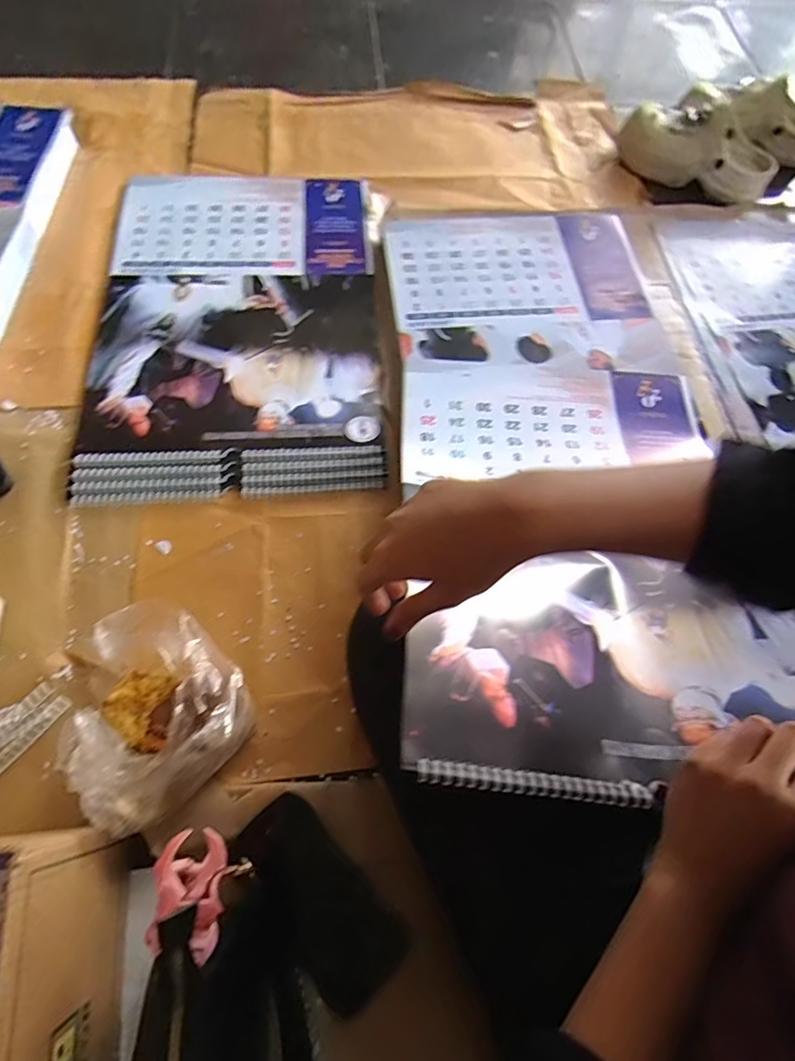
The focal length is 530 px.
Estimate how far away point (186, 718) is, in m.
0.417
